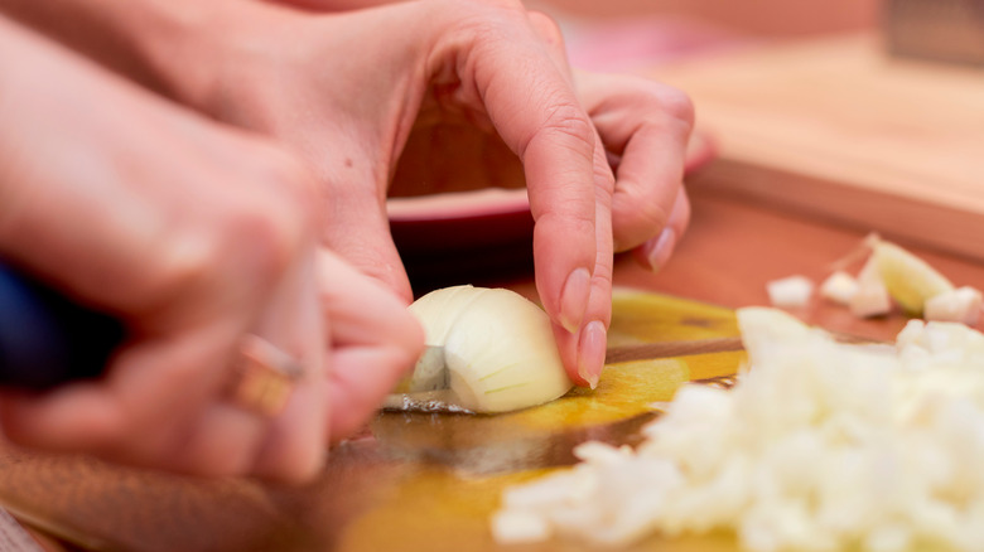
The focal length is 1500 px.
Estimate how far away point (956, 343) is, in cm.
40.4
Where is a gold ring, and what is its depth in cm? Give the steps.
Pixel: (264, 377)
Opposite edges: (261, 338), (265, 415)
Size in the image = sqrt((265 - 261)**2 + (415 - 338)**2) = 77 px
Actual size ~ 1.6 cm
Distance from the camera = focal length * actual size / size in the image = 1500 * 1.6 / 77 = 31.2 cm
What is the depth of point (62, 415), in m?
0.296
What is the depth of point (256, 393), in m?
0.307
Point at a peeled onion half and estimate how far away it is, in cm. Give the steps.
Pixel: (487, 350)
Opposite edges: (410, 310), (572, 385)
Size in the image = sqrt((572 - 410)**2 + (385 - 310)**2) = 179 px
Actual size ~ 4.9 cm
Distance from the camera = focal length * actual size / size in the image = 1500 * 4.9 / 179 = 41.1 cm
